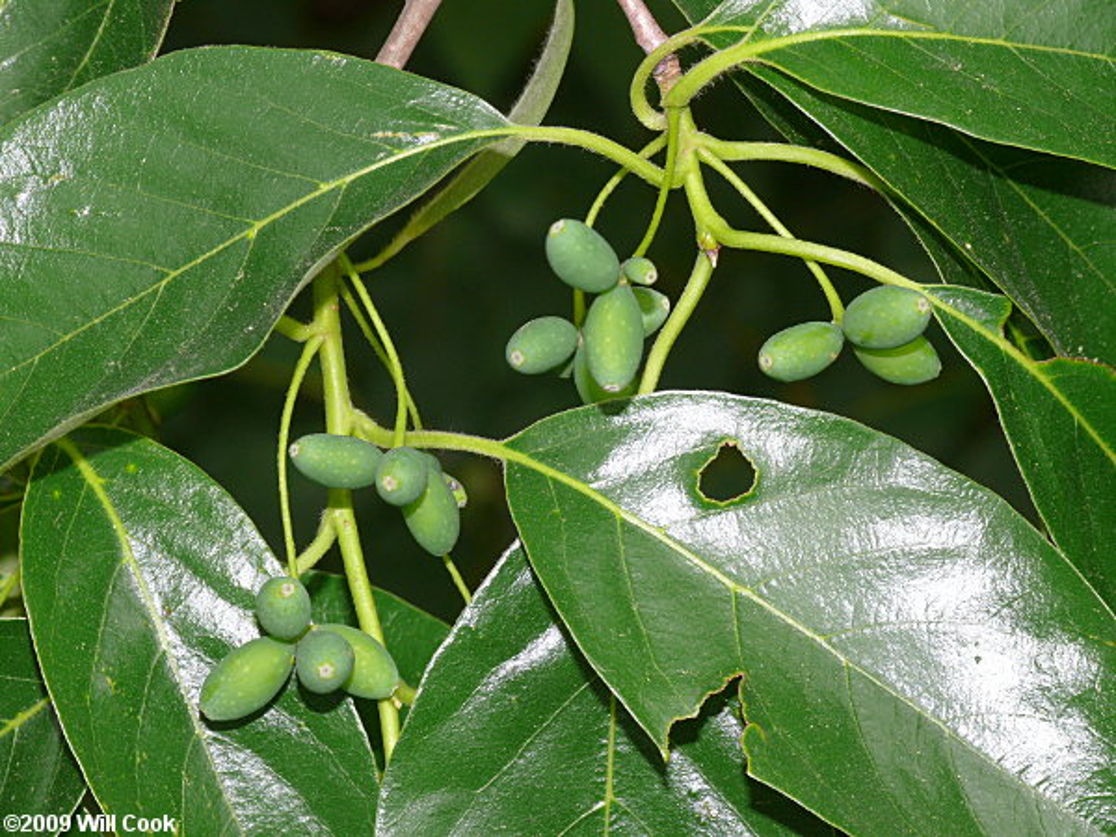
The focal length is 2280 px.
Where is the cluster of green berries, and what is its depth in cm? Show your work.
Pixel: (296, 653)
Edges: (209, 674), (382, 646)
Apparent span = √((382 − 209)² + (674 − 646)²) = 175 px
Actual span ≈ 1.6 cm
Distance = focal length × actual span ÷ apparent span = 2280 × 1.6 ÷ 175 = 20.8 cm
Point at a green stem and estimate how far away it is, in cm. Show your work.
Pixel: (345, 495)
Edges: (318, 276), (385, 756)
Apparent span = √((385 − 318)² + (756 − 276)²) = 485 px
Actual span ≈ 4.6 cm
Distance = focal length × actual span ÷ apparent span = 2280 × 4.6 ÷ 485 = 21.6 cm
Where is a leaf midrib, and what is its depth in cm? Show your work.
Pixel: (763, 605)
Edges: (506, 449), (1087, 823)
Apparent span = √((1087 − 506)² + (823 − 449)²) = 691 px
Actual span ≈ 6.2 cm
Distance = focal length × actual span ÷ apparent span = 2280 × 6.2 ÷ 691 = 20.5 cm
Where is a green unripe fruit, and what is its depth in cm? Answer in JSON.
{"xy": [614, 339], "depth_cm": 20.2}
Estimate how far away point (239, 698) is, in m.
0.206
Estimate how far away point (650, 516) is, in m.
0.211
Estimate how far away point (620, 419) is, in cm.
21.5
